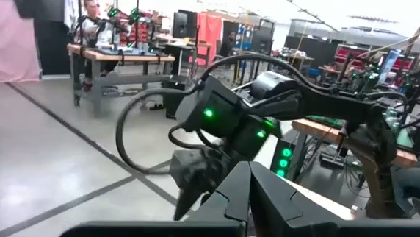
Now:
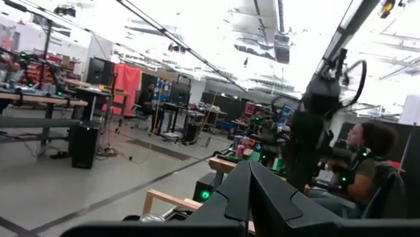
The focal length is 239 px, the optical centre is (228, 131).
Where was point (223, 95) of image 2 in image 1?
[310, 37]
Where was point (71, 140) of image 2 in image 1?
[164, 94]
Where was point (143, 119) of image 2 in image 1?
[226, 69]
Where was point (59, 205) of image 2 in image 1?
[158, 152]
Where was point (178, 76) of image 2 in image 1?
[260, 21]
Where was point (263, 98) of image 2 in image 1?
[360, 37]
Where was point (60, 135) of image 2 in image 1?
[156, 89]
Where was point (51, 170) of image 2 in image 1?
[151, 120]
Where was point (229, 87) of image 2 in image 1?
[318, 28]
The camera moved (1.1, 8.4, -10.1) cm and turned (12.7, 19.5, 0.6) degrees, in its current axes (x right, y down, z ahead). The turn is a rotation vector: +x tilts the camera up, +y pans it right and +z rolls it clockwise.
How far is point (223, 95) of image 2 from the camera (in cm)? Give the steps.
Match in image 1: (310, 37)
Lens distortion: small
Without the rotation = (310, 37) rotated by (-12.7, -19.5, -0.6) degrees = (223, 97)
Parallax in y = 97 - 95 = 2 px, too small to triangulate
Estimated depth ≈ 592.3 cm
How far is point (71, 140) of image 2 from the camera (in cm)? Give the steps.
Match in image 1: (164, 94)
Lens distortion: small
Without the rotation = (164, 94) rotated by (-12.7, -19.5, -0.6) degrees = (65, 147)
Parallax in y = 147 - 140 = 7 px, too small to triangulate
Estimated depth ≈ 327.3 cm
